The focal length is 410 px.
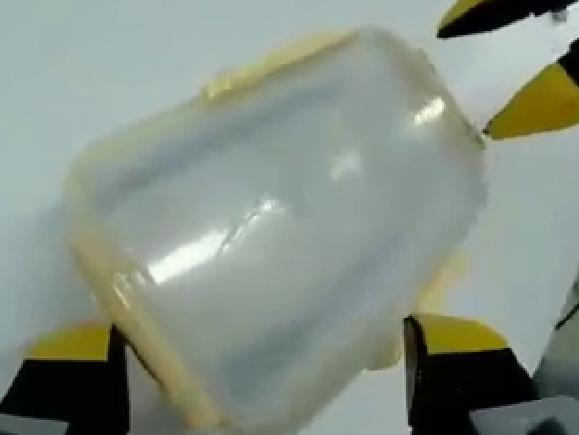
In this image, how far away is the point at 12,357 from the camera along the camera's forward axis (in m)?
0.137

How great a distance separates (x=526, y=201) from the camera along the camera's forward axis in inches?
13.22

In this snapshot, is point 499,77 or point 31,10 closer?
point 31,10

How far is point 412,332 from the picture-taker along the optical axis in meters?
0.107

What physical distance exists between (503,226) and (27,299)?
0.328 meters

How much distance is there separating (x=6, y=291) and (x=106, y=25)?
146 millimetres

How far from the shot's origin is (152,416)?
0.161 meters

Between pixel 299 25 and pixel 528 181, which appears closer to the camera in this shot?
pixel 299 25

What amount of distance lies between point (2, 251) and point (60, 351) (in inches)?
3.63

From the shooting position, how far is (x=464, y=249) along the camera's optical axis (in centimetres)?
27.7

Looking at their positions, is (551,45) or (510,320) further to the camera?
(551,45)

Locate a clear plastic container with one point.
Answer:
(277, 220)

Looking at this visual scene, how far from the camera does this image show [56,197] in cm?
16.1

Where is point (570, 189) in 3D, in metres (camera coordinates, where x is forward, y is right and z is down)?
(0.398, 0.329, -0.015)

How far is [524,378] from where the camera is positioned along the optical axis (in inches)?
2.88

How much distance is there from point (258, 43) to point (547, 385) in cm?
36.7

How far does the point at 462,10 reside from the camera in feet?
0.592

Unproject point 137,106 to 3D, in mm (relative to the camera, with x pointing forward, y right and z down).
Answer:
(189, -76, -53)
